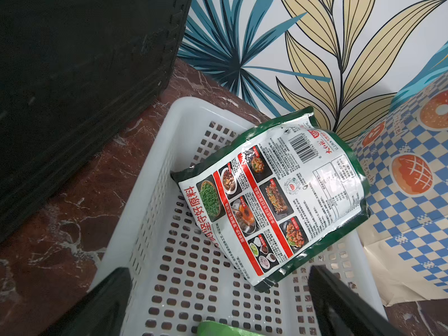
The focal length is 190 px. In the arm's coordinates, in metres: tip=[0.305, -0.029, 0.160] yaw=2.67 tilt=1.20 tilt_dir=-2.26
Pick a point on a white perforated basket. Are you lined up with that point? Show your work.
White perforated basket: at (189, 287)
Spot straight below the gripper: (151, 300)
Offset right in the image ≈ 0.038 m
Offset up in the image ≈ 0.013 m
Image right, in the arm's axes = (cos(yaw), sin(yaw)) = (cos(2.67), sin(2.67)) = (-0.891, 0.454)
Image up, in the arm's axes = (-sin(yaw), cos(yaw)) = (-0.454, -0.891)
Move = offset right * image right + offset up * image up = 0.038 * (-0.891, 0.454) + 0.013 * (-0.454, -0.891) = (-0.040, 0.006) m
Goal = tip + move = (0.305, -0.029) + (-0.040, 0.006) = (0.265, -0.023) m
Length of the move = sqrt((-0.040)^2 + 0.006^2) = 0.040 m
Lined up (within 0.02 m)? 0.040 >= 0.02, so no
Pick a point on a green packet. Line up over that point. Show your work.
Green packet: at (274, 195)
Spot straight below the gripper: (151, 300)
Offset right in the image ≈ 0.106 m
Offset up in the image ≈ 0.098 m
Image right, in the arm's axes = (cos(yaw), sin(yaw)) = (cos(2.67), sin(2.67)) = (-0.891, 0.454)
Image up, in the arm's axes = (-sin(yaw), cos(yaw)) = (-0.454, -0.891)
Move = offset right * image right + offset up * image up = 0.106 * (-0.891, 0.454) + 0.098 * (-0.454, -0.891) = (-0.139, -0.039) m
Goal = tip + move = (0.305, -0.029) + (-0.139, -0.039) = (0.166, -0.068) m
Length of the move = sqrt((-0.139)^2 + (-0.039)^2) = 0.144 m
Lined up already (within 0.02 m)? 0.144 >= 0.02, so no
